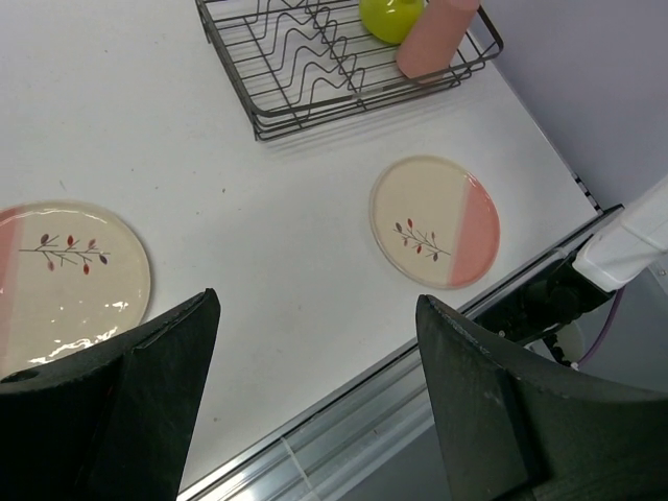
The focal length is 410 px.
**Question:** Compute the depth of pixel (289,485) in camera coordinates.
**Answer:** 45.8 cm.

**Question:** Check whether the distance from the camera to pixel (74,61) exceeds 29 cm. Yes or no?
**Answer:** Yes.

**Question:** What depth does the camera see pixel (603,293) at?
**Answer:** 46.4 cm.

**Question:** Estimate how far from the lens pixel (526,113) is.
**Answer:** 73.9 cm.

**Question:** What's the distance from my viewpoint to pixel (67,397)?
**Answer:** 6.6 cm.

